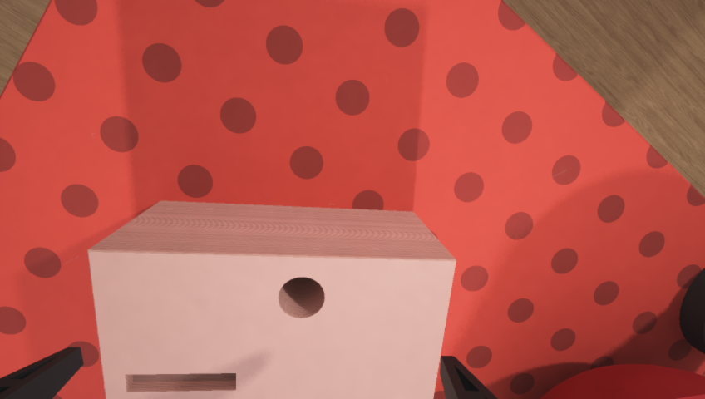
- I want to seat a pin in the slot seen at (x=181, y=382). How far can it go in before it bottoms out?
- 0.6 cm
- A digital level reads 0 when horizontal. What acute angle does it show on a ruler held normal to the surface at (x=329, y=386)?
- 90°
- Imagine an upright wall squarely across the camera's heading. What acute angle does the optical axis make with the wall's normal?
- 73°
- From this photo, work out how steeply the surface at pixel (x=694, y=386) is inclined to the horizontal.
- 81°
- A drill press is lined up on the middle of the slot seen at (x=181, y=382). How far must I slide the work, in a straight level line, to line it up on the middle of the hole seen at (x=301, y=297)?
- 6.5 cm
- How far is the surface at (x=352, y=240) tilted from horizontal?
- 90°
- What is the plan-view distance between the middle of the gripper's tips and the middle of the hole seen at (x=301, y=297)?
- 1.3 cm
